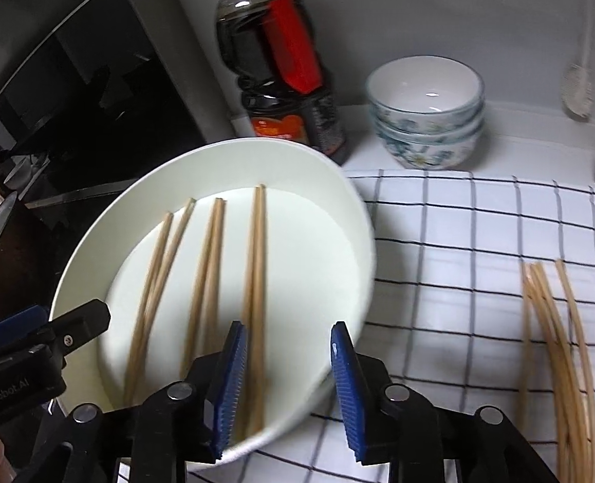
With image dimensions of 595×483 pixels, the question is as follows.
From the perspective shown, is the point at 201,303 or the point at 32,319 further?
the point at 201,303

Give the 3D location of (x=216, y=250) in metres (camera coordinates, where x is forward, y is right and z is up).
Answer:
(0.284, -0.075, -0.008)

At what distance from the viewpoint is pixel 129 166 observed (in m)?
0.455

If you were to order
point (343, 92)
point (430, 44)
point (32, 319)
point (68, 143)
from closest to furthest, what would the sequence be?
point (32, 319) < point (430, 44) < point (343, 92) < point (68, 143)

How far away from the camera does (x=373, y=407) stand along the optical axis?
71 mm

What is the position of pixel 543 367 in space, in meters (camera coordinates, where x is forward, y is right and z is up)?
(0.169, 0.185, -0.090)

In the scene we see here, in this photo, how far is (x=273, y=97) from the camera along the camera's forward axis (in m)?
0.283

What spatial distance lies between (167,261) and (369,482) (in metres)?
0.261

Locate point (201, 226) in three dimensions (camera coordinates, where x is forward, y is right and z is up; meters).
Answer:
(0.316, -0.099, 0.017)

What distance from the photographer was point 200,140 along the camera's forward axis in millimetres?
379

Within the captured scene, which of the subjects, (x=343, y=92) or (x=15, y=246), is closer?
(x=15, y=246)

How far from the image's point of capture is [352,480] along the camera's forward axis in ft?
0.535

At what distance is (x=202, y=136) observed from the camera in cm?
37.4

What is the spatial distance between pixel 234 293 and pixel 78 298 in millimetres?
169

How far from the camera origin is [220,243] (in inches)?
11.45

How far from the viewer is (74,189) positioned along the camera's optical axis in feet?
1.841

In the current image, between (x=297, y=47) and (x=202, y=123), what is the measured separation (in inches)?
7.02

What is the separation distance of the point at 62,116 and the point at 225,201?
505mm

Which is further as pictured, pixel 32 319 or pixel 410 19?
pixel 410 19

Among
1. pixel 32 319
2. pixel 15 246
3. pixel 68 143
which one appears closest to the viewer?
pixel 32 319

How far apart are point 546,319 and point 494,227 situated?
94 millimetres

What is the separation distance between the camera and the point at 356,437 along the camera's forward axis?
65mm

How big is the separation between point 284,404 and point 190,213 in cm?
22.7
